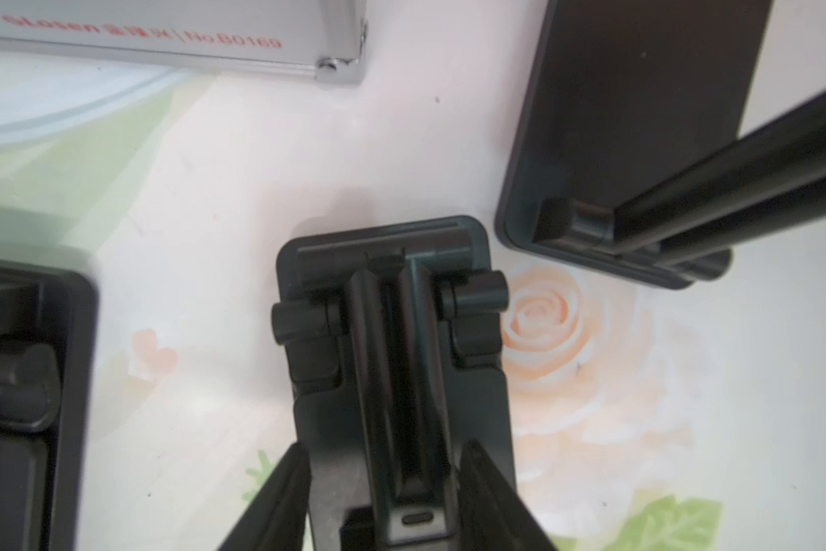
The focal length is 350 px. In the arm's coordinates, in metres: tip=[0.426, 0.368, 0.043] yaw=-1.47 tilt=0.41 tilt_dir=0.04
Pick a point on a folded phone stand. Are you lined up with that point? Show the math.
Folded phone stand: at (396, 388)
Where the gripper would land: (386, 453)
Error right in the image ≈ 0.002 m
Error up in the image ≈ 0.018 m
Image right, in the arm's axes = (cos(yaw), sin(yaw)) = (cos(-1.47), sin(-1.47)) = (0.101, -0.995)
Image up, in the arm's axes = (-sin(yaw), cos(yaw)) = (0.995, 0.101)
Move = error right × image right + error up × image up = 0.002 × (0.101, -0.995) + 0.018 × (0.995, 0.101) = (0.018, 0.000) m
New position = tip + move = (0.426, 0.368) + (0.018, 0.000) = (0.444, 0.368) m
Length of the move = √(0.018² + 0.000²) = 0.018 m
Lined up (within 0.02 m)? 0.018 < 0.02, so yes
